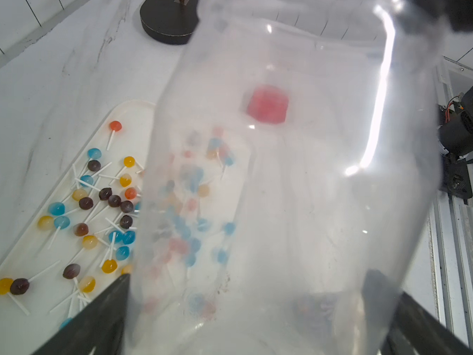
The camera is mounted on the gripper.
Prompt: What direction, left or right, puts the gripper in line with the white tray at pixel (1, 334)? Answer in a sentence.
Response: It's left for the white tray.

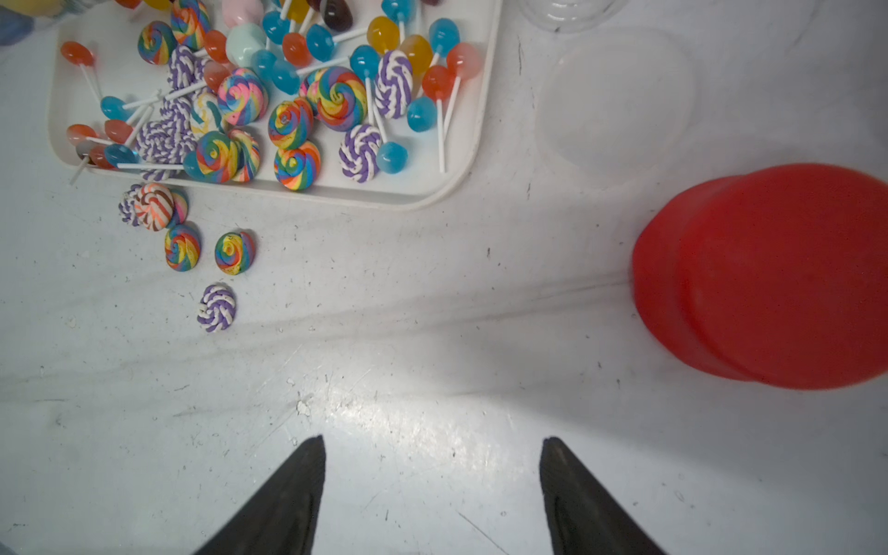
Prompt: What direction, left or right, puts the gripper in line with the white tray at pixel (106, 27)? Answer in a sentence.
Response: It's left for the white tray.

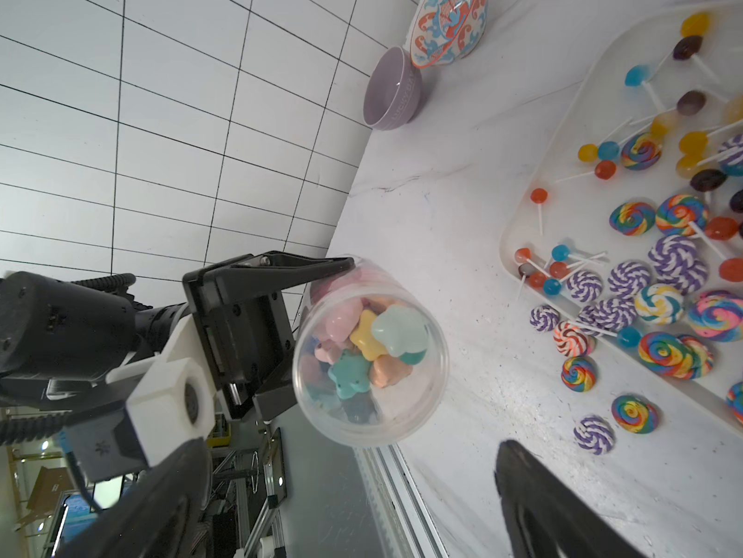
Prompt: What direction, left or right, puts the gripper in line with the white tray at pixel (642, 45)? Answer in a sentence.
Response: It's right for the white tray.

